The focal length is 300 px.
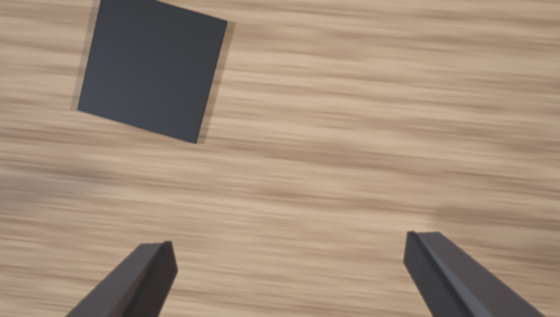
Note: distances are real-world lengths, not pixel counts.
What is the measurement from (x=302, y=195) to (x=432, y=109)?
0.082m

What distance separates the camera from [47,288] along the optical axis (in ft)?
0.570

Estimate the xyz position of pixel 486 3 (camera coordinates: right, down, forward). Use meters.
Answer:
(0.104, -0.078, 0.151)

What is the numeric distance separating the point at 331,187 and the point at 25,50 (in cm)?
18.2

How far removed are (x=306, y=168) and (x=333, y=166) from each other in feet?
0.049

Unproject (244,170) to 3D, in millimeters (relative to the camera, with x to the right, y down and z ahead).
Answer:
(-20, 7, 163)

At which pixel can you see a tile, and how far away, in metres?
[152, 66], 0.157 metres

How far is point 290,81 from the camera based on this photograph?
0.519ft

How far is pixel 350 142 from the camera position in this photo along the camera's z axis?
160mm

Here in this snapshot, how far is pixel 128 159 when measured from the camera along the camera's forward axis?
165 mm

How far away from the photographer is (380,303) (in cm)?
16.7

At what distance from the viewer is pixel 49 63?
0.162m

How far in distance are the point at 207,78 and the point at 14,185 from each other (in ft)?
0.414

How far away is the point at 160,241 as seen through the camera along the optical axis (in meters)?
0.169

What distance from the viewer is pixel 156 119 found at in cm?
15.9
